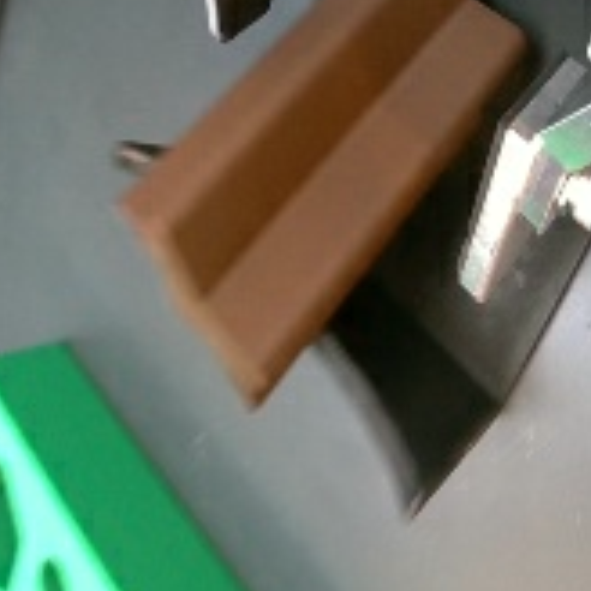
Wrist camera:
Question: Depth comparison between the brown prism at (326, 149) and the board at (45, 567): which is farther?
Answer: The board, it's more distant.

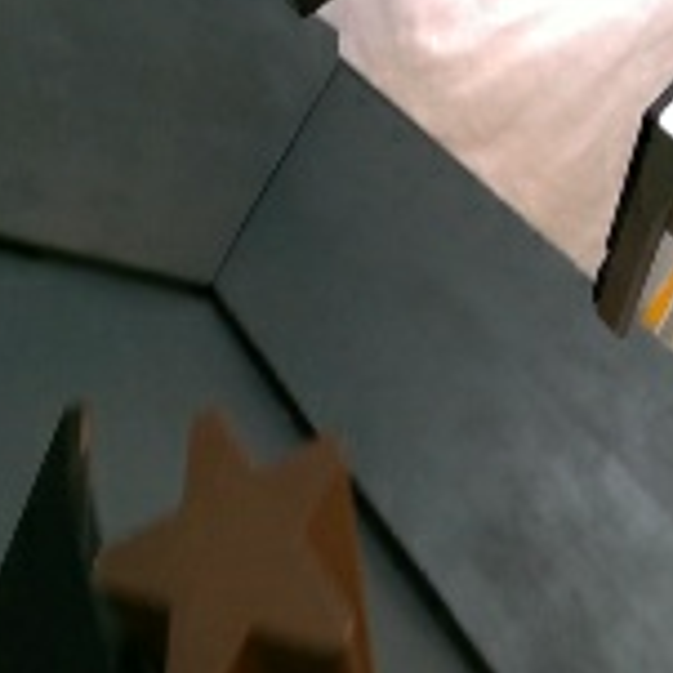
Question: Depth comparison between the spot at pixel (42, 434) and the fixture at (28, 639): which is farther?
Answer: The spot at pixel (42, 434), it's more distant.

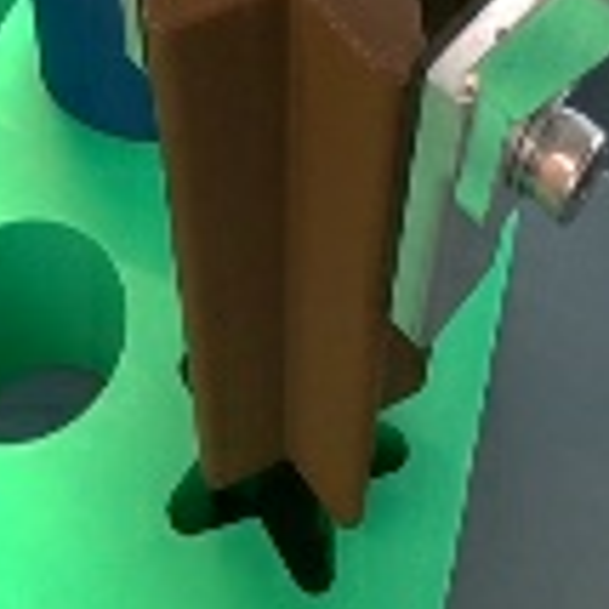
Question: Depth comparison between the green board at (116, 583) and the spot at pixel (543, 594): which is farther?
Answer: The spot at pixel (543, 594), it's more distant.

